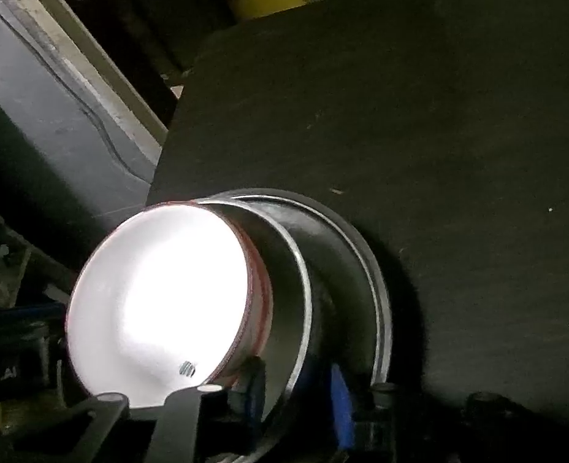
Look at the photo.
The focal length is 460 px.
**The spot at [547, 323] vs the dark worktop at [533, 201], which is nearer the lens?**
spot at [547, 323]

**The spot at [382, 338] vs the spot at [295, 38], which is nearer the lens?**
spot at [382, 338]

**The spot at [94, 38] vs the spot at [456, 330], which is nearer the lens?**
spot at [456, 330]

